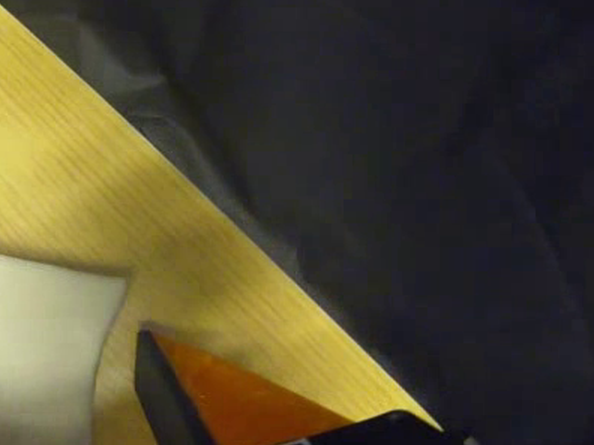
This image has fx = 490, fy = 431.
> Say the depth of pixel [231, 231].
16.7 cm
> What's the 3D distance pixel [173, 147] to pixel [75, 309]?
58.0 cm
> Could you figure out which of pixel [173, 147] and pixel [71, 84] is farther away?
Pixel [173, 147]
